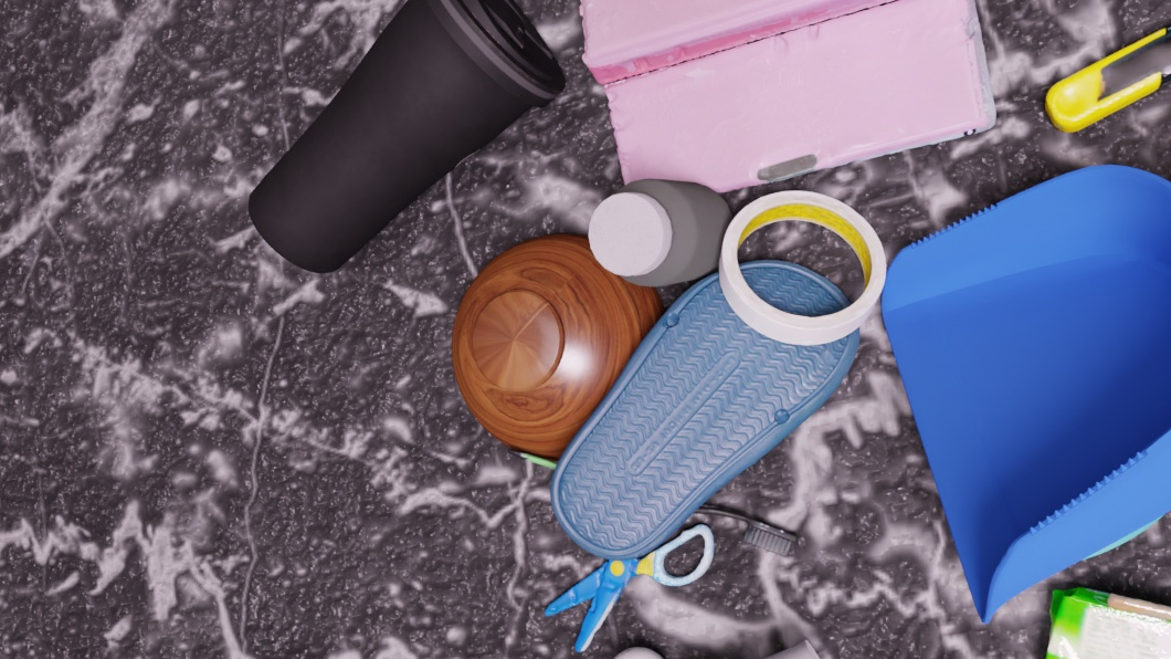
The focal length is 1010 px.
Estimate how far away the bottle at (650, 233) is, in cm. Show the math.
Opposite edges: (589, 222), (729, 222)
True span across the line of sight ≈ 8.0 cm
Span in the image = 729 - 589 = 140 px
Depth = focal length * true span / span in the image = 1010 * 8.0 / 140 = 57.7 cm
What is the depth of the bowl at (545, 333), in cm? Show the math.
Opposite edges: (596, 261), (477, 420)
True span across the line of sight ≈ 12.3 cm
Span in the image = sqrt((596 - 477)^2 + (420 - 261)^2) = 199 px
Depth = focal length * true span / span in the image = 1010 * 12.3 / 199 = 62.4 cm
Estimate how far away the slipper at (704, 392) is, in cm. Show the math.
Opposite edges: (558, 523), (831, 283)
True span across the line of sight ≈ 21.4 cm
Span in the image = sqrt((831 - 558)^2 + (523 - 283)^2) = 363 px
Depth = focal length * true span / span in the image = 1010 * 21.4 / 363 = 59.5 cm
